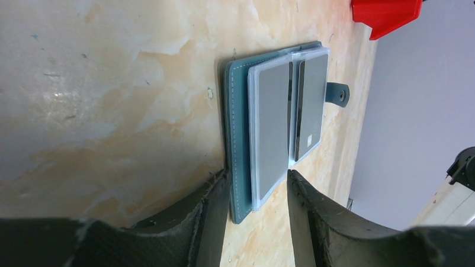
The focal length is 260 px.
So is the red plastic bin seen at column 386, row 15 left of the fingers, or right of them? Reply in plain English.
Relative to the end effector, the red plastic bin seen at column 386, row 15 falls on the right.
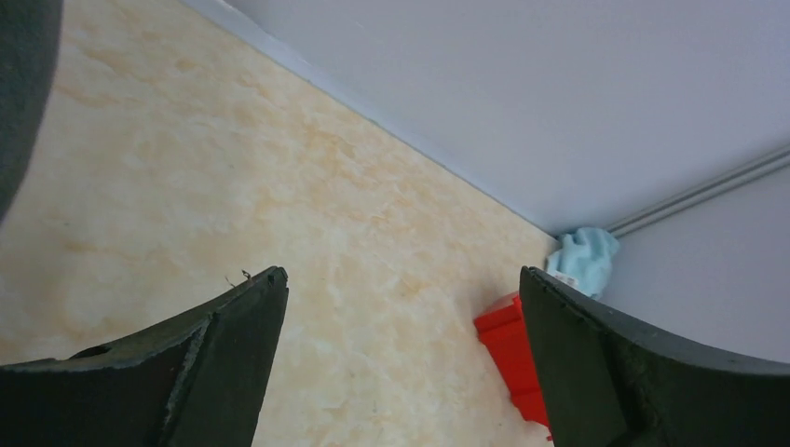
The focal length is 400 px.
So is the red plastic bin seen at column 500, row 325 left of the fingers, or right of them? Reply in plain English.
Relative to the end effector, the red plastic bin seen at column 500, row 325 falls on the right.
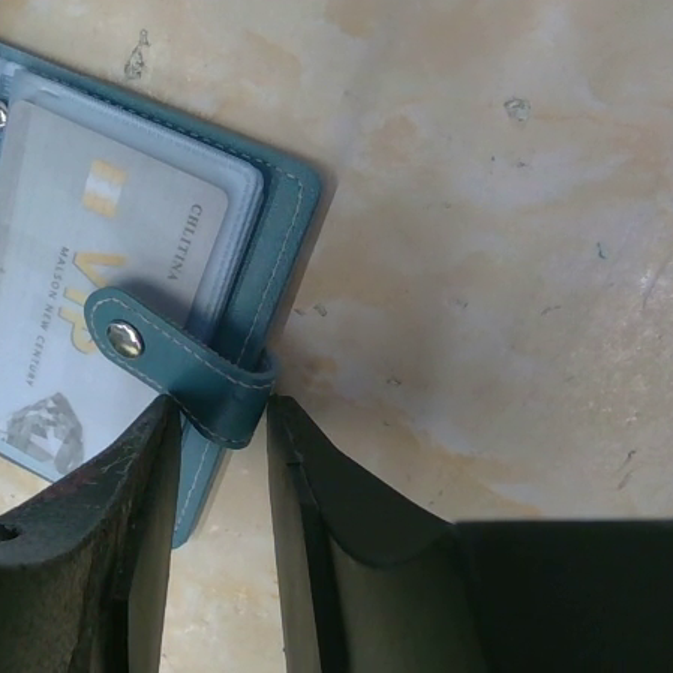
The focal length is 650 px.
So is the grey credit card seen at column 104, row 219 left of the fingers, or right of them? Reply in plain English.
Relative to the end effector, the grey credit card seen at column 104, row 219 falls on the left.
